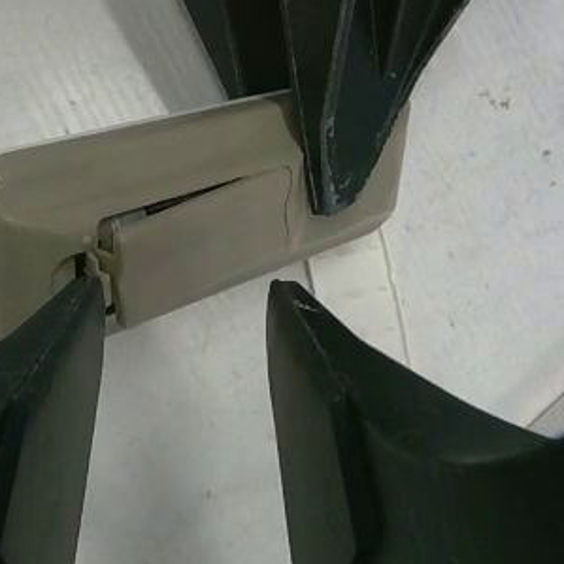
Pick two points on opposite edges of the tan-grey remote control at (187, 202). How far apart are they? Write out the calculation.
True span ≈ 4.4 cm
Endpoints: (168, 117), (208, 295)
Span in the image = √((208 - 168)² + (295 - 117)²) = 182 px
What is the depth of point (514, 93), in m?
0.268
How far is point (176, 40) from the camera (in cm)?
24.4
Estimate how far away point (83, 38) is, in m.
0.238
